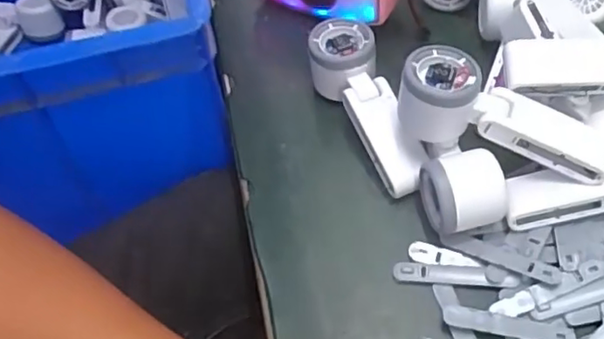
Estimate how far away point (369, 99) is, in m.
0.50
